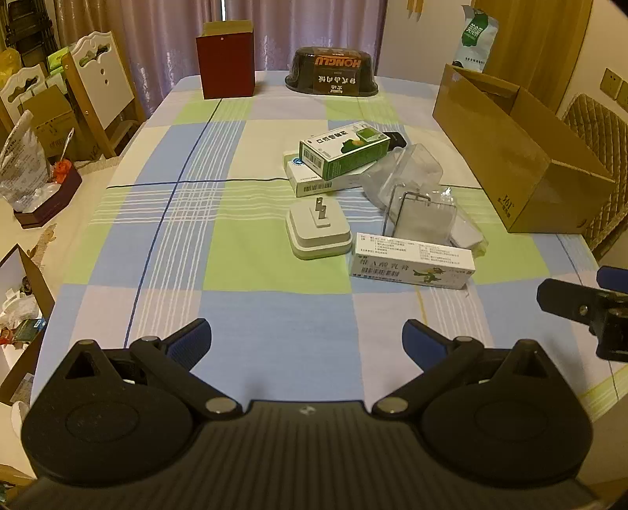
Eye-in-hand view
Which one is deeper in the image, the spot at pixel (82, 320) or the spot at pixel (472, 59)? the spot at pixel (472, 59)
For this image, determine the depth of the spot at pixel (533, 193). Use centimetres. roughly 28.3 cm
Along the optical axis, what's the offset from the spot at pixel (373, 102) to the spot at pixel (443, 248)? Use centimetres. roughly -28.7 cm
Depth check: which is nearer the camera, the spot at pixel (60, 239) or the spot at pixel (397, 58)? the spot at pixel (60, 239)
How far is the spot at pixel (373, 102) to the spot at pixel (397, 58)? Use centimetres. roughly 78.4 cm
